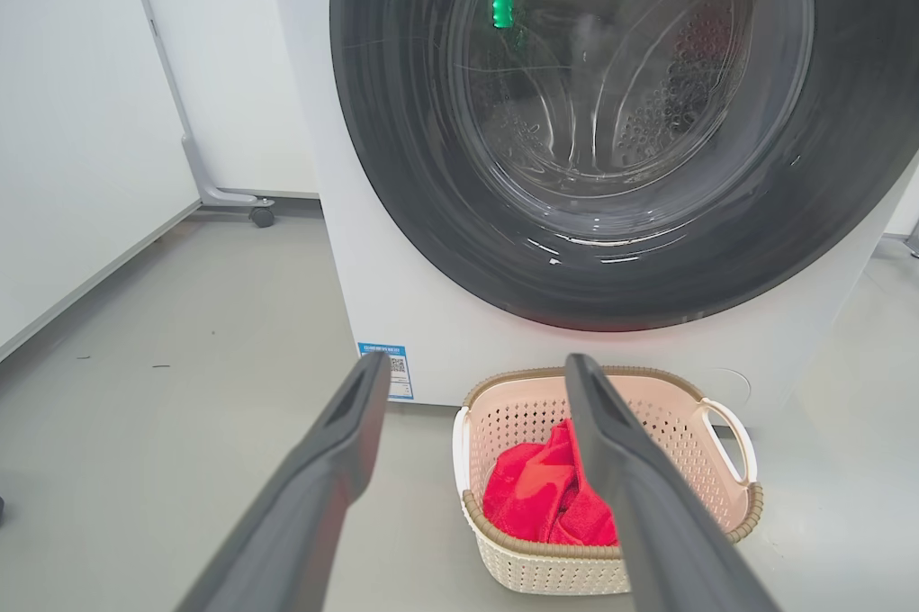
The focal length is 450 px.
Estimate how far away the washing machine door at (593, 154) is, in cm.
35.6
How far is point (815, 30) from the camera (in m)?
0.316
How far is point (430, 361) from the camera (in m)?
0.570
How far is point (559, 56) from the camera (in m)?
0.396
